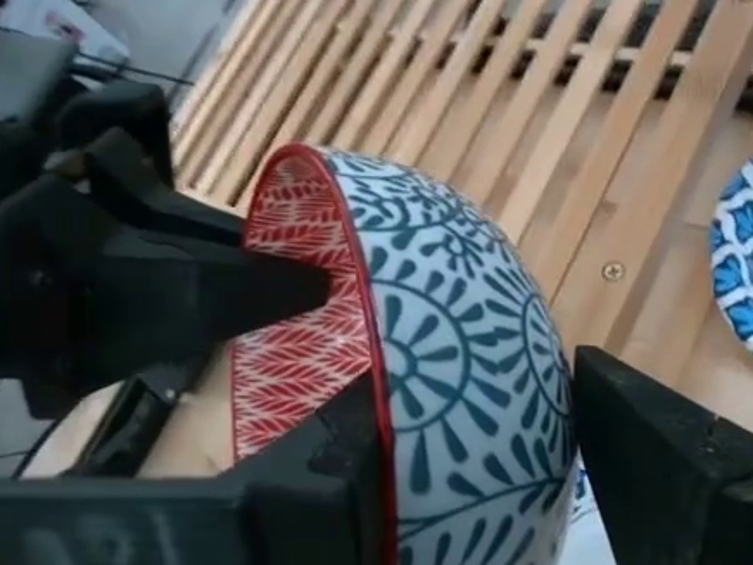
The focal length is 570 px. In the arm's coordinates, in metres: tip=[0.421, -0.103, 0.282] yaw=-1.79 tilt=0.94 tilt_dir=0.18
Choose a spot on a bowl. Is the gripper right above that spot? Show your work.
Bowl: pixel (439, 365)
Going straight down, the gripper lands at: (500, 368)
Error right in the picture ≈ 0.002 m
Error up in the picture ≈ -0.009 m
Picture right, in the arm's axes = (cos(yaw), sin(yaw)) = (cos(-1.79), sin(-1.79)) = (-0.217, -0.976)
Picture up, in the arm's axes = (-sin(yaw), cos(yaw)) = (0.976, -0.217)
Move = error right × picture right + error up × picture up = 0.002 × (-0.217, -0.976) + (-0.009) × (0.976, -0.217) = (-0.009, 0.000) m
Target = tip + move = (0.421, -0.103) + (-0.009, 0.000) = (0.412, -0.103) m
Distance to move = √((-0.009)² + 0.000²) = 0.009 m
Lined up (within 0.02 m)? 0.009 < 0.02, so yes
